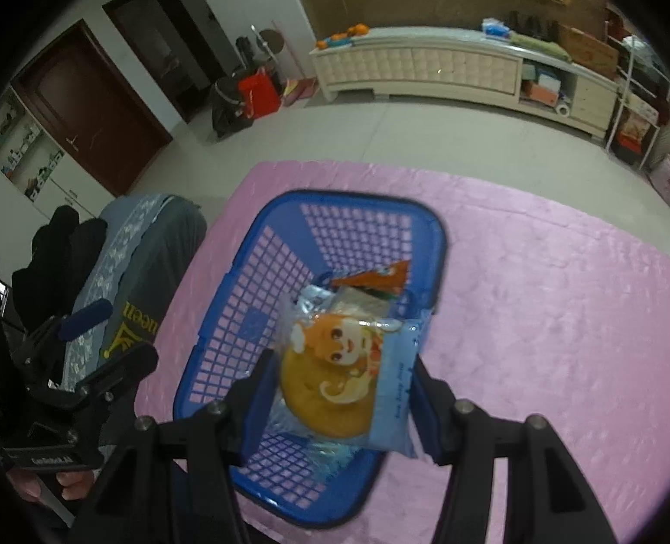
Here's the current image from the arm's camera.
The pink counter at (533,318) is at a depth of 8.8 inches.
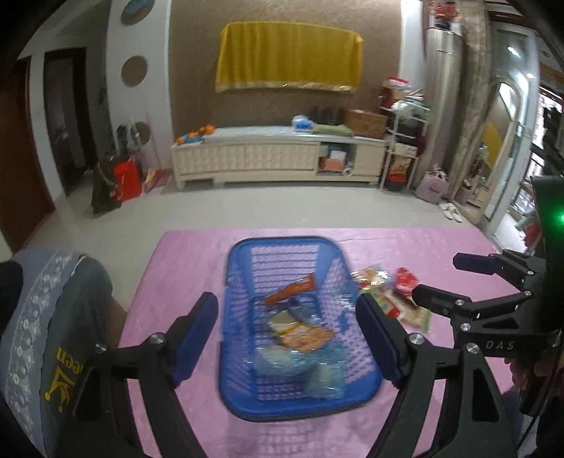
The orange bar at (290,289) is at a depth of 14.3 inches.
